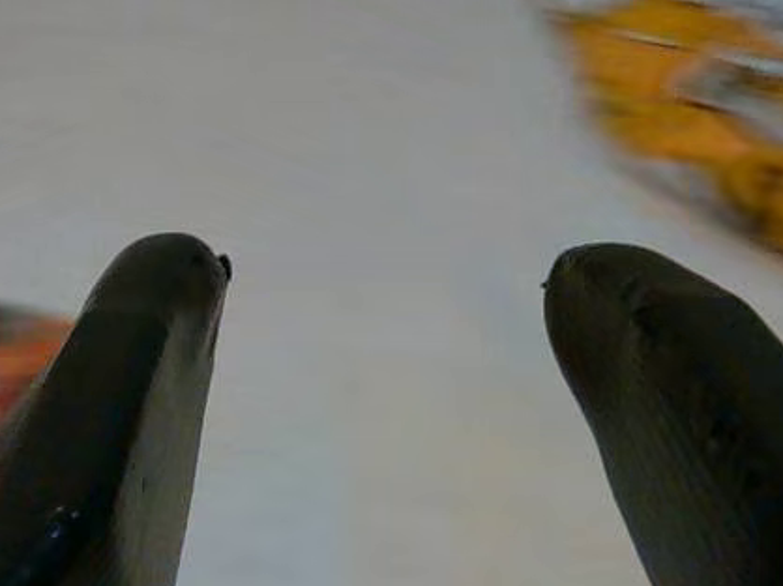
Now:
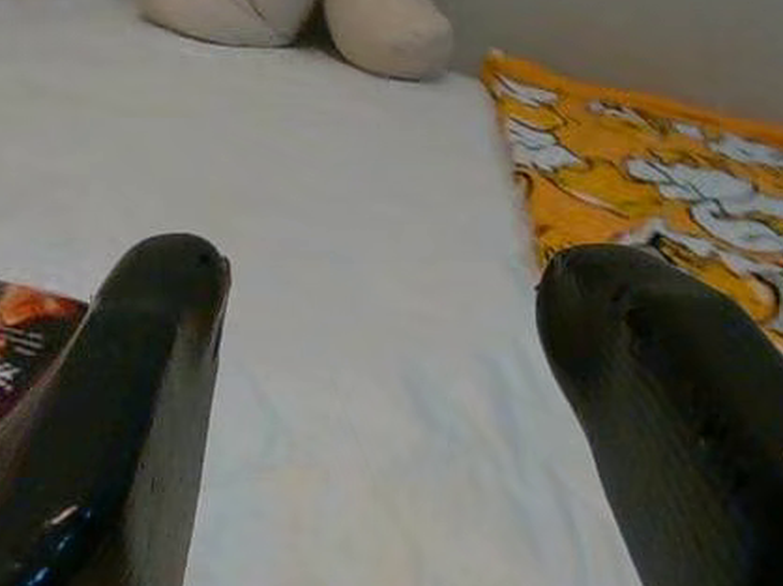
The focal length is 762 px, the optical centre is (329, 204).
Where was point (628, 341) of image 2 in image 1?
on the gripper
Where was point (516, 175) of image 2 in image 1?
[551, 25]
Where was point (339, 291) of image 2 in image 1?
[376, 195]
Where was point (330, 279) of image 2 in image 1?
[364, 184]
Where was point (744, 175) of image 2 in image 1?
out of view
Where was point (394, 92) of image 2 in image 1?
out of view
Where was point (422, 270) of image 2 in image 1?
[465, 154]
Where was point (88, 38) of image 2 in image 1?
out of view
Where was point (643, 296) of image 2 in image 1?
on the gripper
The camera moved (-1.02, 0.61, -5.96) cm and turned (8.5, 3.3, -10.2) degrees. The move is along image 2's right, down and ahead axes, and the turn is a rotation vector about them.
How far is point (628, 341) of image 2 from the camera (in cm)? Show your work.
Match in image 1: it moves with the camera, so can't triangulate
Estimated depth ≈ 7.8 cm
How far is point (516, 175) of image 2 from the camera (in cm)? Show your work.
Match in image 1: (551, 25)
Lens distortion: small
With the camera's turn undone = (551, 25) rotated by (-8.5, -3.3, 10.2) degrees = (518, 179)
Shift in y = 179 - 175 = 4 px, too small to triangulate
Estimated depth ≈ 78.1 cm
